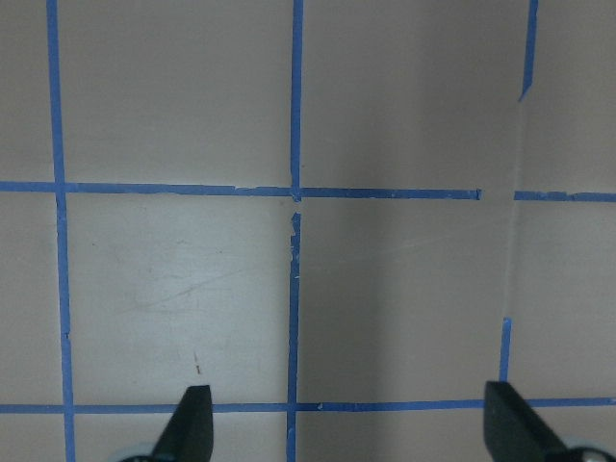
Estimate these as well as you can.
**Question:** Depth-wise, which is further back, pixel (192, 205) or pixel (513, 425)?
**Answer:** Pixel (192, 205).

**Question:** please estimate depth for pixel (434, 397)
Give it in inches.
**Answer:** 19.8 inches.

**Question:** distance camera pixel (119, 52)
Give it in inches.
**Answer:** 17.2 inches.

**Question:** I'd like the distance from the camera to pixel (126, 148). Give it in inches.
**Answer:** 17.7 inches.

